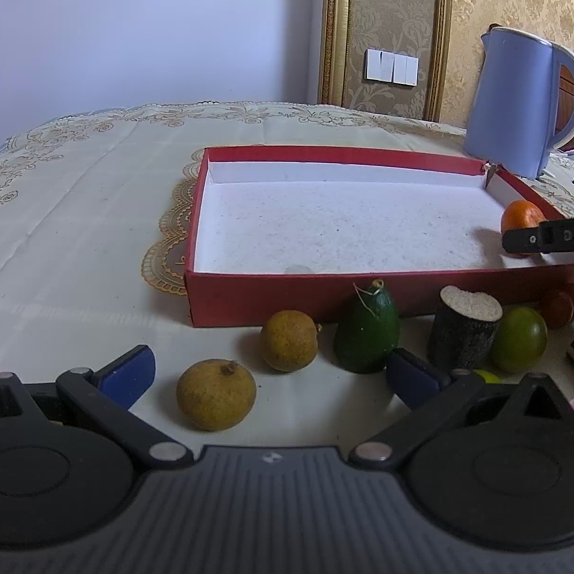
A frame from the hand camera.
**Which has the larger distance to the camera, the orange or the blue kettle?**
blue kettle

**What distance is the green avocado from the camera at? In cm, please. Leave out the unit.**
14.3

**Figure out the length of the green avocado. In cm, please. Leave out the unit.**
4.3

